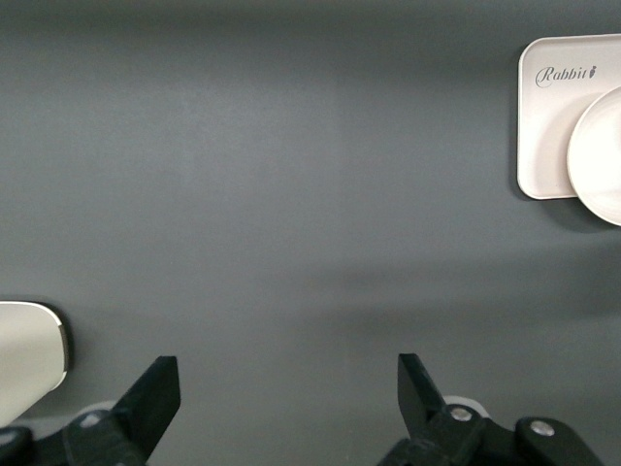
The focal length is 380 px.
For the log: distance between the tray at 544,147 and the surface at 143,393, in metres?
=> Around 0.596 m.
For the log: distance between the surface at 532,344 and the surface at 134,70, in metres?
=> Around 0.701 m.
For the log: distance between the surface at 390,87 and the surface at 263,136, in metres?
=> Around 0.188 m.
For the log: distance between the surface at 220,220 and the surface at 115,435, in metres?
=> Around 0.448 m.
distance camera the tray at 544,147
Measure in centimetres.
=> Around 53.6 cm.
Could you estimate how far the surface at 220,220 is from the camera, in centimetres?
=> Around 53.1 cm.
